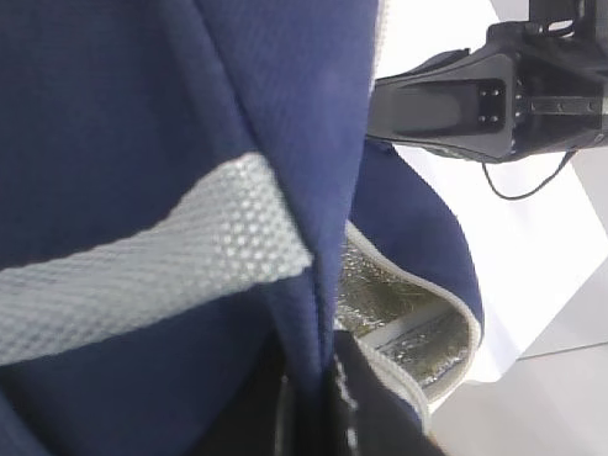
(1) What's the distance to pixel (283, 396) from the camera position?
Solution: It's roughly 4 inches from the lens.
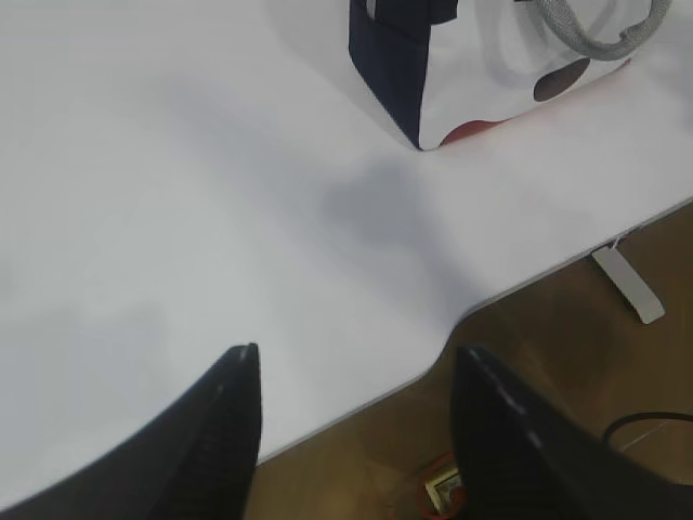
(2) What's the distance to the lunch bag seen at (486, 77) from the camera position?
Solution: It's roughly 16 inches from the lens.
